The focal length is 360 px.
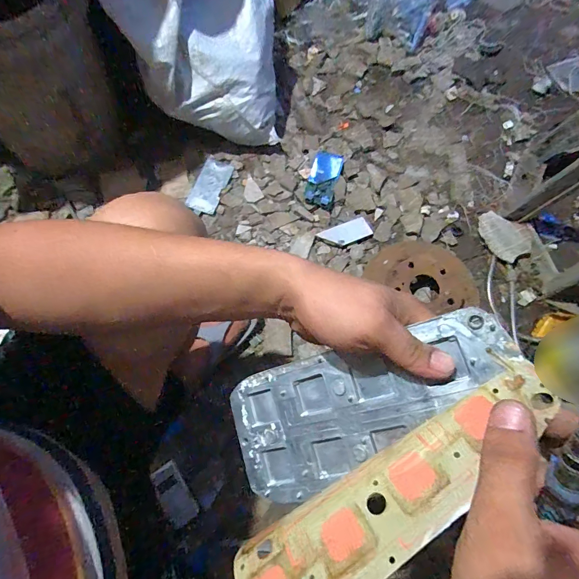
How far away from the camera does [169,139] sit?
0.877 metres

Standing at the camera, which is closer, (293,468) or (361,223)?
(293,468)

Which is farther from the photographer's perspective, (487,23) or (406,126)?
(487,23)

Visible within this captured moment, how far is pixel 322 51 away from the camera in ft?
3.409

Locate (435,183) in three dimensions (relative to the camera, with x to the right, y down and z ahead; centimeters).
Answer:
(36.4, -26.4, 90.2)

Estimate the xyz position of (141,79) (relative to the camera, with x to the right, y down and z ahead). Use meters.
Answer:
(-0.302, -0.427, 0.738)

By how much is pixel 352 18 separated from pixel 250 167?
59.1 cm

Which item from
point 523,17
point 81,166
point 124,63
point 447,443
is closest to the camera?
point 447,443

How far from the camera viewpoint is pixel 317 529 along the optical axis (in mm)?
196

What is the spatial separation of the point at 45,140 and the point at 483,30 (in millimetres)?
1248

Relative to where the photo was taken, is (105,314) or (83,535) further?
(83,535)

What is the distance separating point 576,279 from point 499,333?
667 mm

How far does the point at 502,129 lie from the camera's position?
0.969m

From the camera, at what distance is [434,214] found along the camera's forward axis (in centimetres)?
87.0

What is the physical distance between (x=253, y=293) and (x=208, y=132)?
0.745 meters

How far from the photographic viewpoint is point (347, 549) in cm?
18.2

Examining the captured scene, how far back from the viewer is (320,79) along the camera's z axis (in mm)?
1015

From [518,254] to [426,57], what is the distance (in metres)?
0.657

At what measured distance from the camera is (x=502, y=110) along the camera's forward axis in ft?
3.239

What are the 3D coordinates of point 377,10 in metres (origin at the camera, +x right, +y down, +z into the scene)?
(0.257, -0.812, 1.058)

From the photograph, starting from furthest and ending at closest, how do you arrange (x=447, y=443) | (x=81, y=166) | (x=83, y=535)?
1. (x=81, y=166)
2. (x=83, y=535)
3. (x=447, y=443)

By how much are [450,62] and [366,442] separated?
117.7 cm

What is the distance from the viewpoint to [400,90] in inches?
39.56
